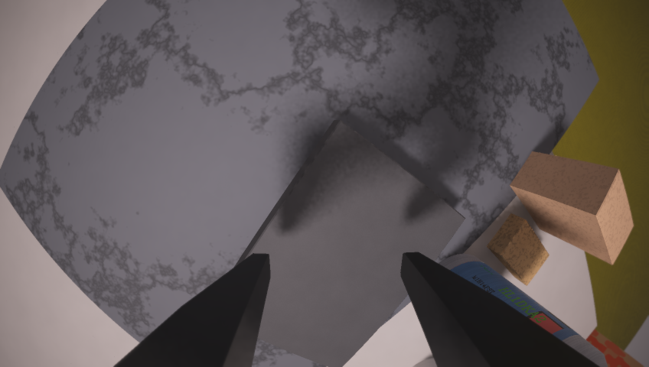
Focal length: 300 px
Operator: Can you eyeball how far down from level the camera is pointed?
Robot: 76°
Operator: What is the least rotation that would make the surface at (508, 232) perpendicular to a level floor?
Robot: 0°
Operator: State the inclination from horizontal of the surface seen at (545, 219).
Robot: 90°
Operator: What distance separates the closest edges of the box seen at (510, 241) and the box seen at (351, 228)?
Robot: 6 cm
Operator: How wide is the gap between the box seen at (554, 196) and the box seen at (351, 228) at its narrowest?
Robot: 6 cm
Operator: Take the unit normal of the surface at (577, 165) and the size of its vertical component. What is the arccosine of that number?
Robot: 90°
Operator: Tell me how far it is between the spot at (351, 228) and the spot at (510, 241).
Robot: 13 cm
